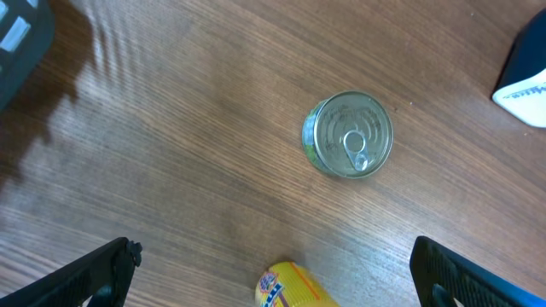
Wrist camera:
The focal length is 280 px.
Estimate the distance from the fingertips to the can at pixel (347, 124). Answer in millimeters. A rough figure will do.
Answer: 168
